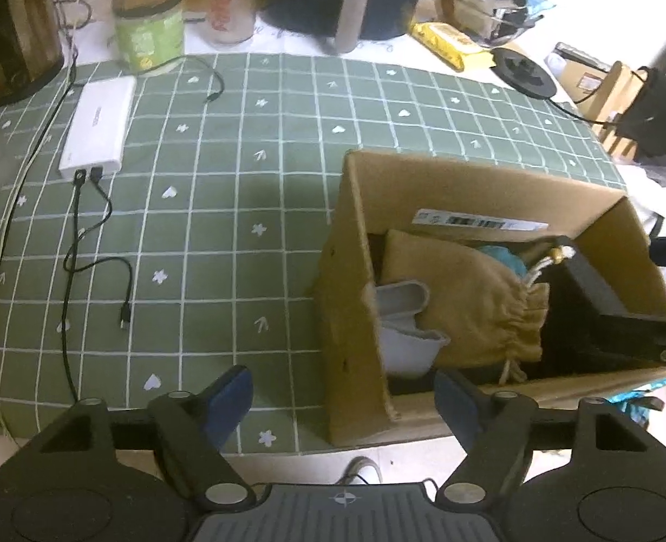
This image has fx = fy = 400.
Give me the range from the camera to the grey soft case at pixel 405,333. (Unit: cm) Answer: 26.7 centimeters
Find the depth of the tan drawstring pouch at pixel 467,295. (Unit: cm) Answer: 27.9 centimeters
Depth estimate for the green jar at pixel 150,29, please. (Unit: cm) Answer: 41.2 centimeters
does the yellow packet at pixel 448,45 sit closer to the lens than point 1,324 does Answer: no
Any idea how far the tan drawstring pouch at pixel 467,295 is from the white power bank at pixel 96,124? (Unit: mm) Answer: 444 millimeters
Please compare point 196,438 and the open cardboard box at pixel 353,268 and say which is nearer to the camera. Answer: point 196,438
